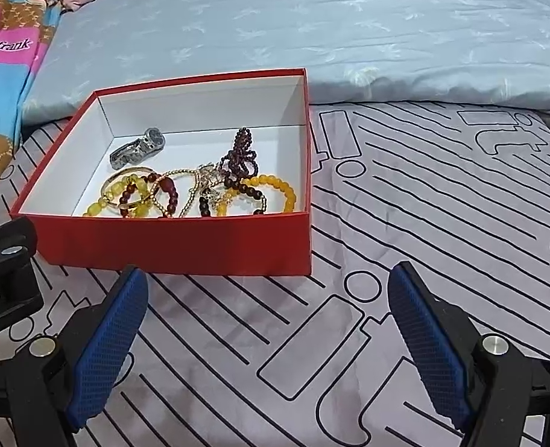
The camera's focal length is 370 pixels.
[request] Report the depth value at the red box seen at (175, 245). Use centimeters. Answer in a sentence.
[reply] Relative to the camera, the red box seen at (175, 245) sits at a depth of 24.1 centimeters.
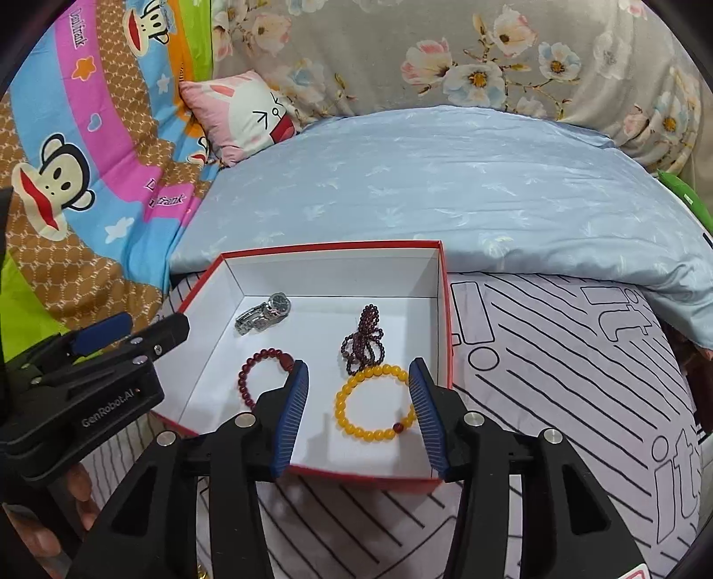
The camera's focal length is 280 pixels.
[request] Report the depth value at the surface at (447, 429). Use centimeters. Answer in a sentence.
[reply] Relative to the camera, the surface at (447, 429) sits at a depth of 7.5 centimeters.
